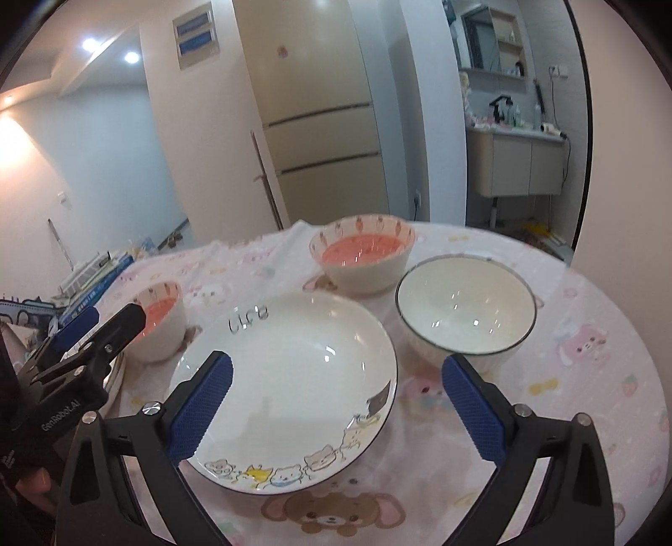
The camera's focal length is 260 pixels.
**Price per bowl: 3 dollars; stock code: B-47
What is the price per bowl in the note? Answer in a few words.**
3 dollars

**What's the camera depth reading for the spot at [482, 114]? I need it in cm.**
130.6 cm.

**Is the spot at [379, 78] at a shallower depth than the spot at [128, 351]? (Y/N)**
N.

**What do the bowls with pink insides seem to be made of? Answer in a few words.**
Glazed ceramic

**Is the distance from the camera to the white bowl at [464, 311] smaller than the distance from the camera to the spot at [469, 130]? (Y/N)**
Y.

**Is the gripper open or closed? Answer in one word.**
Open

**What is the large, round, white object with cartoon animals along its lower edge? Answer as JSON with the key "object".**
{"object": "plate"}

